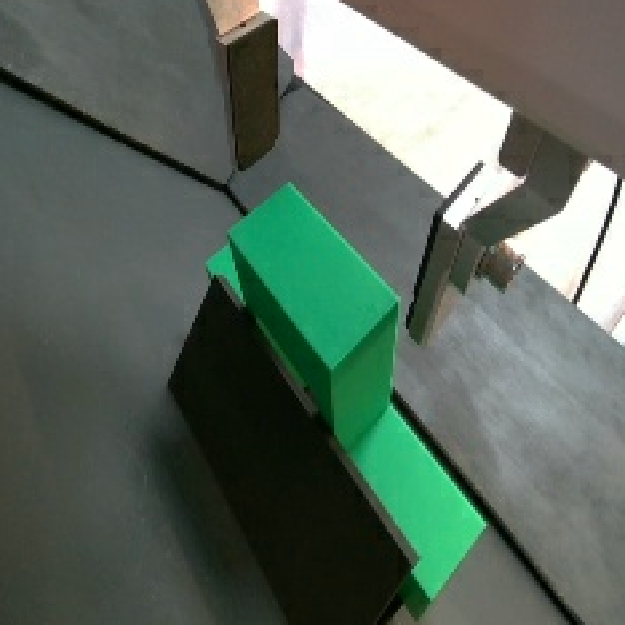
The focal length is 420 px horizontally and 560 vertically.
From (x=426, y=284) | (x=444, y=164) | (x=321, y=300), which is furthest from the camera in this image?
(x=444, y=164)

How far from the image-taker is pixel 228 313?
181 millimetres

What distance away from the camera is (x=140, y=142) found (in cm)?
42.1

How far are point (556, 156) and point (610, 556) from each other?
1.075ft

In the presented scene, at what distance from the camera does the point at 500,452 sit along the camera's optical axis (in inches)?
13.84

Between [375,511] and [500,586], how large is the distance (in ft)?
0.615

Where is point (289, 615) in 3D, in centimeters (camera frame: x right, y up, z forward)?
(-0.8, -8.3, 15.1)

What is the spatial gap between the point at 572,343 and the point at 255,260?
0.370 meters

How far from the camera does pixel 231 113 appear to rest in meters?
0.145

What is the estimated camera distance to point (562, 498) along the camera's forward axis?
0.332m

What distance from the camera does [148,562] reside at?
133 millimetres

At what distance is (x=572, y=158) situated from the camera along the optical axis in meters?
0.081

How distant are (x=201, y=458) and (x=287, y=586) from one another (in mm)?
55

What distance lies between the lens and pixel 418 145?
0.606m

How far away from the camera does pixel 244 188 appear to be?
525mm

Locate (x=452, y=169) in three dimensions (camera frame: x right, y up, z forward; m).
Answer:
(0.193, 0.148, 0.577)

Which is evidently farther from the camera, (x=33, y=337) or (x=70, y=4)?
(x=70, y=4)

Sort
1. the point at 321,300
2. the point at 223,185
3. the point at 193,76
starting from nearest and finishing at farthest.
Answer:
the point at 321,300, the point at 193,76, the point at 223,185

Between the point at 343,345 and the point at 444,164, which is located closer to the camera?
the point at 343,345

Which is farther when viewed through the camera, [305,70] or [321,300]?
[305,70]

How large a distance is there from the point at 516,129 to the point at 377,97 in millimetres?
604

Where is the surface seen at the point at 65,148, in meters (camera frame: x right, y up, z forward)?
(-0.191, 0.095, 0.316)

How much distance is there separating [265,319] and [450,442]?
0.817 ft
